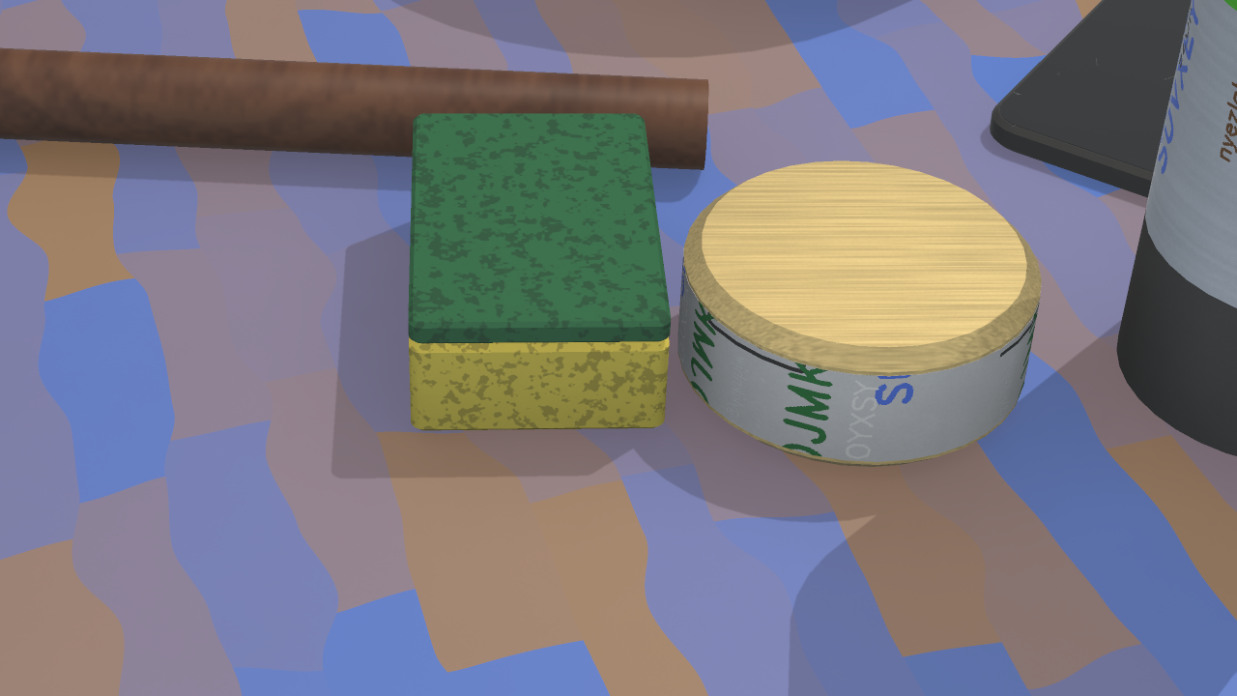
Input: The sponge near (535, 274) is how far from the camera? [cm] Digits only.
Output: 51.1
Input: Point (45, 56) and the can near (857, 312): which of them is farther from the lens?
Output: point (45, 56)
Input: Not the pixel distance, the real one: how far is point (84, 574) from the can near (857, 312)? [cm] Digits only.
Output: 18.1
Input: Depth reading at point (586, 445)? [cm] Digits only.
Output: 51.4
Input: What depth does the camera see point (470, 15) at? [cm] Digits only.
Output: 67.4
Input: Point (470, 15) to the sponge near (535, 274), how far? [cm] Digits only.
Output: 18.5
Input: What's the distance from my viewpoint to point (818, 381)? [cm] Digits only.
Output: 49.3
